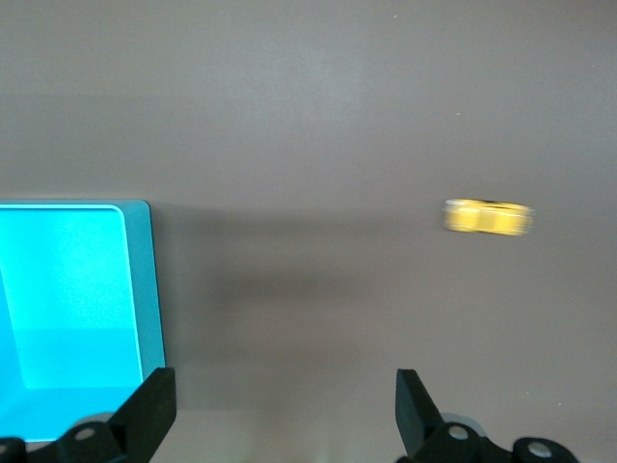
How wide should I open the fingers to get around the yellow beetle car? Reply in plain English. That'd be about 4.3 cm.
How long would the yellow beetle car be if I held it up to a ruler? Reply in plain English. It comes to about 13.4 cm.
